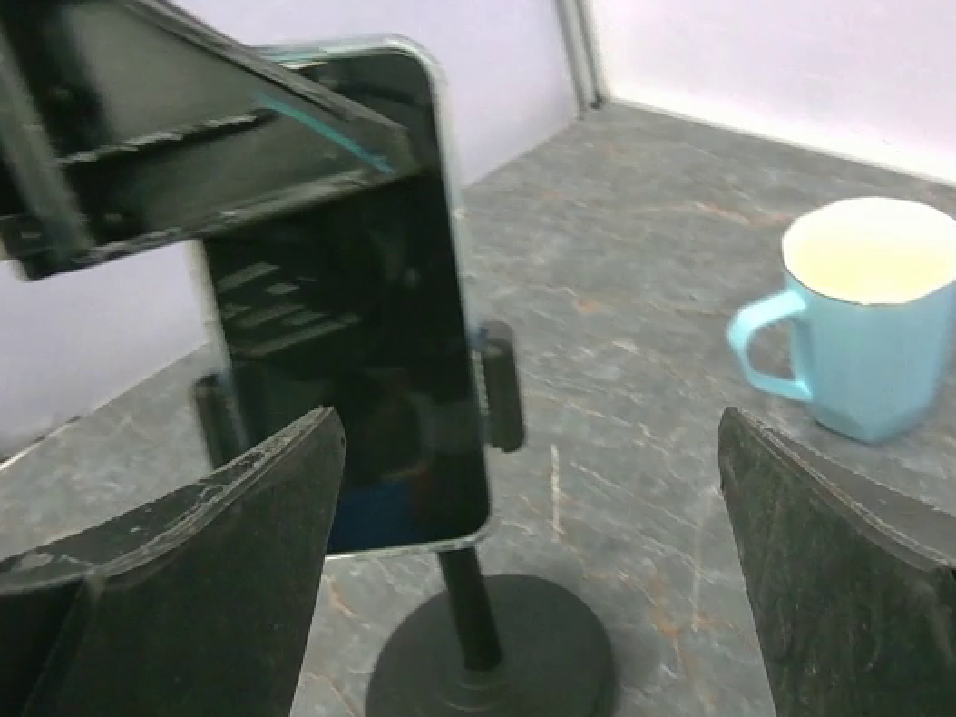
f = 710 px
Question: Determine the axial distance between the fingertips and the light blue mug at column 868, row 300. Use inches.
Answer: 5.1

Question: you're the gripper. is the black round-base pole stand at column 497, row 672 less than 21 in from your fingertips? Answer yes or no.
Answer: yes

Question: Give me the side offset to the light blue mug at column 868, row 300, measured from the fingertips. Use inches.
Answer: right: 5.8

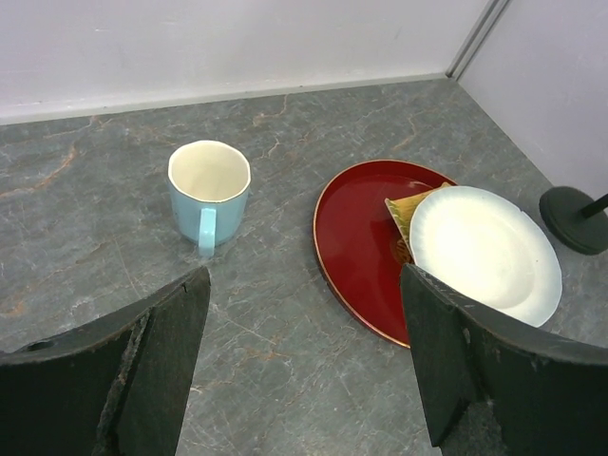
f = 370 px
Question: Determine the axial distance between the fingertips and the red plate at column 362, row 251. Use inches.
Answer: 8.6

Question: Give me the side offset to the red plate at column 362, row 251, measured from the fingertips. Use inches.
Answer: right: 2.9

